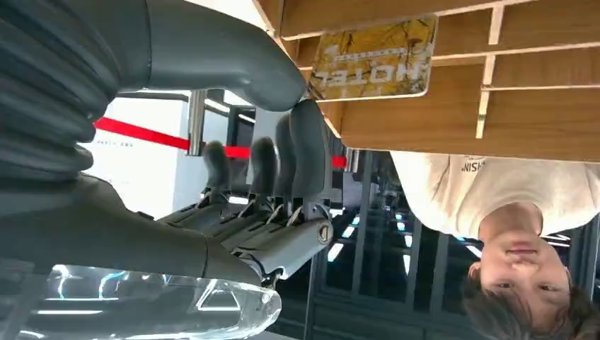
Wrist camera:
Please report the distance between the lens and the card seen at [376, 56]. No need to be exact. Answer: It's 13 cm away.
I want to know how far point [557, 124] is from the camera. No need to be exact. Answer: Maybe 18 cm.
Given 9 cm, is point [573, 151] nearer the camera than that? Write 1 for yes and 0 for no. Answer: 0
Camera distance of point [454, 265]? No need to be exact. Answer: 325 cm or so.
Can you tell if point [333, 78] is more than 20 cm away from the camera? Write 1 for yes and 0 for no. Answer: 0
